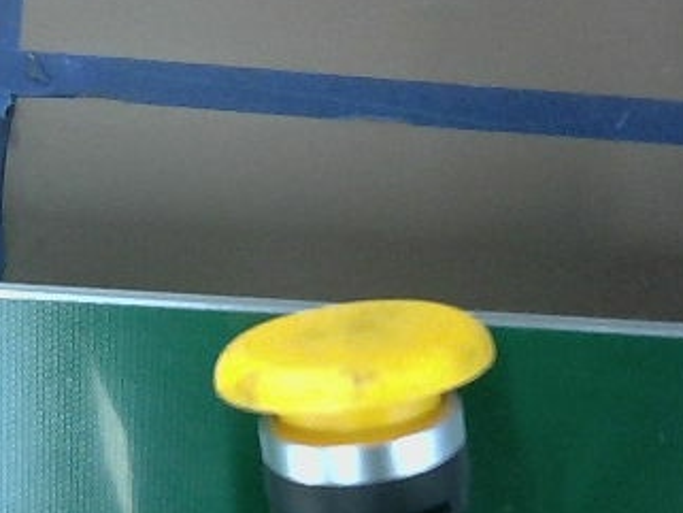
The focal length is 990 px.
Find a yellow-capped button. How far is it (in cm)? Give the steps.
Location: (343, 371)
Opposite edges: (215, 383), (493, 360)
Size in pixels = √((493 - 215)² + (383 - 360)²) = 279 px
True size ≈ 3.8 cm
Distance = focal length × true size / size in pixels = 990 × 3.8 / 279 = 13.5 cm
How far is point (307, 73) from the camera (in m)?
0.23
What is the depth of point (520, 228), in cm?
23.1
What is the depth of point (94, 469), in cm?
16.6
